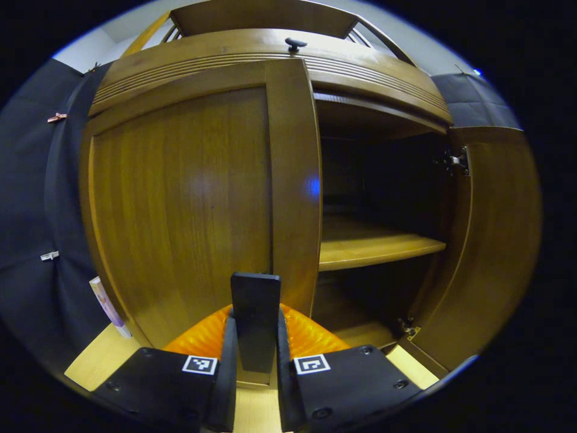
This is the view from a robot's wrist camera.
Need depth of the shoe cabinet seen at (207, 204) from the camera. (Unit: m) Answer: 0.152 m.
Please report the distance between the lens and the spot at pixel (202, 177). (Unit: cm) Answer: 14.8 cm.
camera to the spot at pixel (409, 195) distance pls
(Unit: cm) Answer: 36.6 cm.
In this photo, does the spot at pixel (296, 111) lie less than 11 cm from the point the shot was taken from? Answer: Nope.
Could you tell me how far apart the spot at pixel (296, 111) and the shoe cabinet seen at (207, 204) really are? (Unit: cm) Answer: 11.7 cm.
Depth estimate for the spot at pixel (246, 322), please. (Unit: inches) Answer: 4.6 in.
